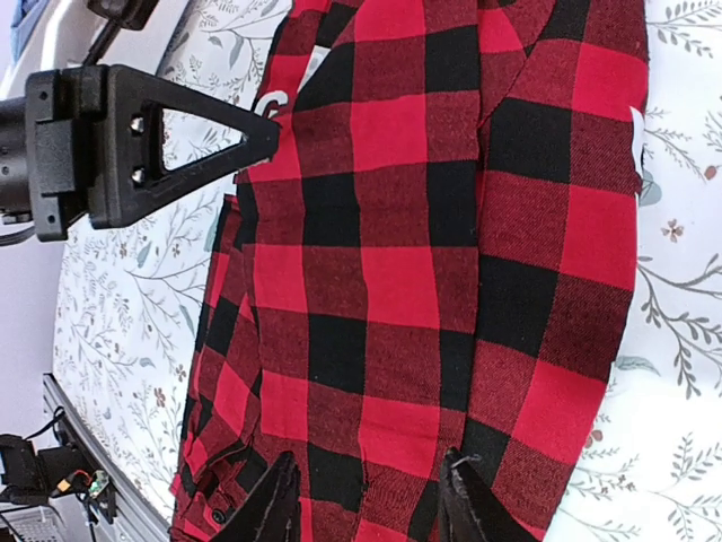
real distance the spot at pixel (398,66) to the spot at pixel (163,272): 0.260 m.
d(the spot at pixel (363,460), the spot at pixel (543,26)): 0.243 m.
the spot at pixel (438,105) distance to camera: 0.168 m.
